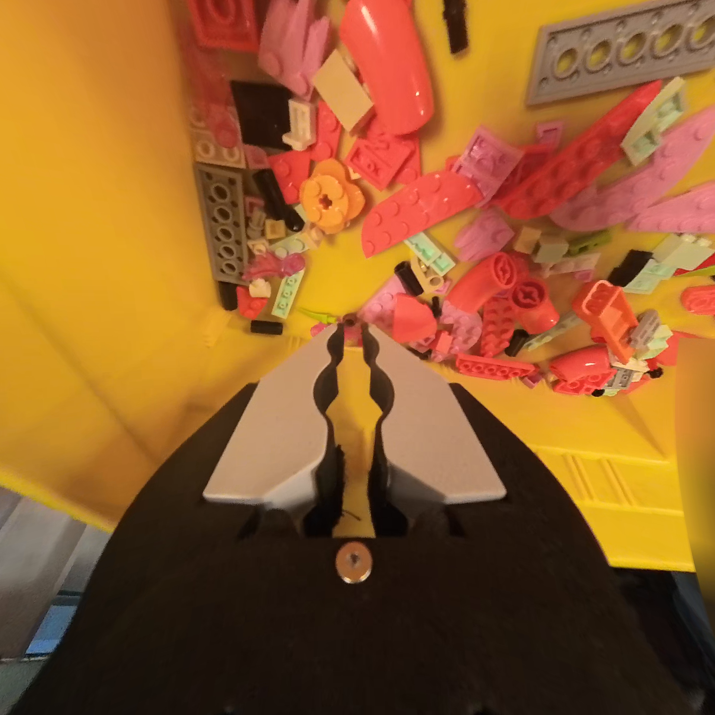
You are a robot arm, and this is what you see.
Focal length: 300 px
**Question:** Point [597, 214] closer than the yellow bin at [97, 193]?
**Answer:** no

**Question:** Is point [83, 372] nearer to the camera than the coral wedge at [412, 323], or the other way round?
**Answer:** point [83, 372]

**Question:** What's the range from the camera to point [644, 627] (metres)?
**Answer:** 0.322

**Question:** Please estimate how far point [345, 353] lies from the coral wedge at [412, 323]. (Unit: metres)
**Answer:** 0.045

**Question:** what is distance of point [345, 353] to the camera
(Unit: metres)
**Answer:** 0.174

